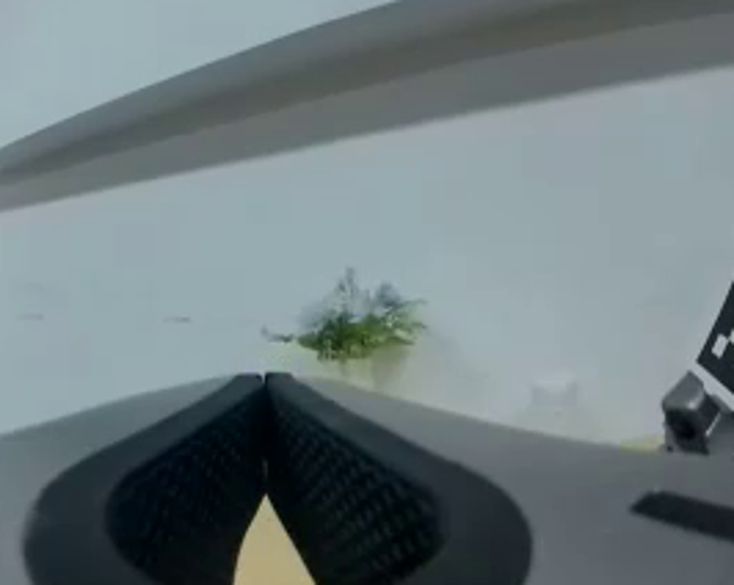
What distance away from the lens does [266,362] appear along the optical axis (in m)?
0.83

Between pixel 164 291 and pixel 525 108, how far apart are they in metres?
0.83

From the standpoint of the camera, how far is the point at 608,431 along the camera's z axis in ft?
2.25

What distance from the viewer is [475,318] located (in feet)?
2.37

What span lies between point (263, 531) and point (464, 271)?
491 millimetres

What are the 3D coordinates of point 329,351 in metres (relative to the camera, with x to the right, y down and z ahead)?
(-0.052, 0.087, 0.627)

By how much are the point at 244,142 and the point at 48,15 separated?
78.0 centimetres

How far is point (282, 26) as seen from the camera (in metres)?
0.59

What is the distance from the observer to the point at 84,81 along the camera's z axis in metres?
0.73

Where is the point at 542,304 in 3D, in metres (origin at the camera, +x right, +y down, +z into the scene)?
(0.281, 0.027, 0.693)

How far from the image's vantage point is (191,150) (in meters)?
0.84

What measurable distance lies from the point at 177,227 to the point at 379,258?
466 mm

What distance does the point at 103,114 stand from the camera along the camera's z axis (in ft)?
2.51

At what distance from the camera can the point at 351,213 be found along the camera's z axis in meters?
0.76

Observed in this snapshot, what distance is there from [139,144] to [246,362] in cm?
60.1

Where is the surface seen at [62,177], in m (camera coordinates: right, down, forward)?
(-0.890, -0.301, 0.977)

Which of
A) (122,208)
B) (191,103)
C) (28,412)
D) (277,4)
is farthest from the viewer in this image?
(28,412)

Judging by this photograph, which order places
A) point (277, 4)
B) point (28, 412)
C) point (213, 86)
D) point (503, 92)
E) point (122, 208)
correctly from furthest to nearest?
point (28, 412) > point (122, 208) > point (213, 86) > point (503, 92) > point (277, 4)

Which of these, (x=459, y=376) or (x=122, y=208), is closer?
(x=459, y=376)

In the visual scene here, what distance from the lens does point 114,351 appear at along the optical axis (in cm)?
95.0

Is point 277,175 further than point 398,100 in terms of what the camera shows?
Yes

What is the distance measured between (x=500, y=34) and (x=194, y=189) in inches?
27.56

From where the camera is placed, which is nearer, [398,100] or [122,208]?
[398,100]
